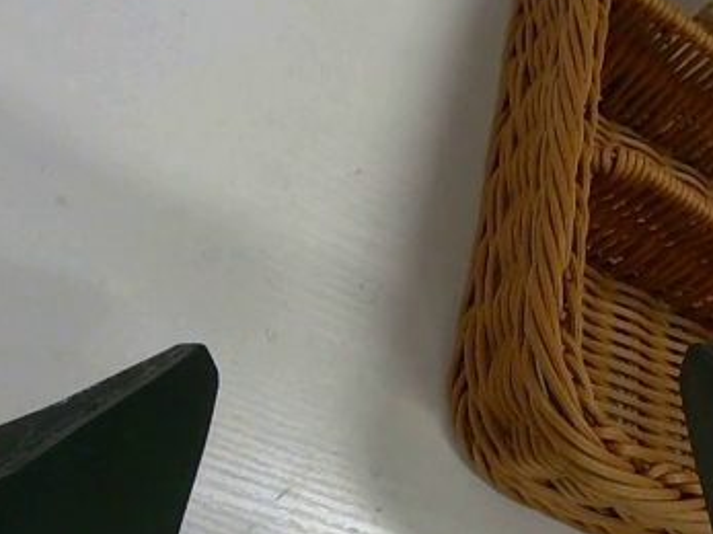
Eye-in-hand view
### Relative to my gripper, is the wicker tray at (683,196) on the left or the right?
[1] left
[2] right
2

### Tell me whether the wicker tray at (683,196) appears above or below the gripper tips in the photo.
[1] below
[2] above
2

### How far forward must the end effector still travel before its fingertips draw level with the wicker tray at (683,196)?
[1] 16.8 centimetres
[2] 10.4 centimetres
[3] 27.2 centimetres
2

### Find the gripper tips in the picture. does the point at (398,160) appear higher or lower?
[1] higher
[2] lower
1

